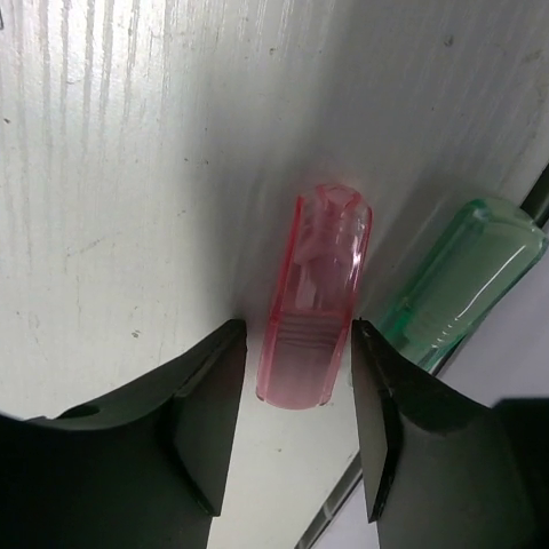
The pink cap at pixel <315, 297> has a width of 23 mm.
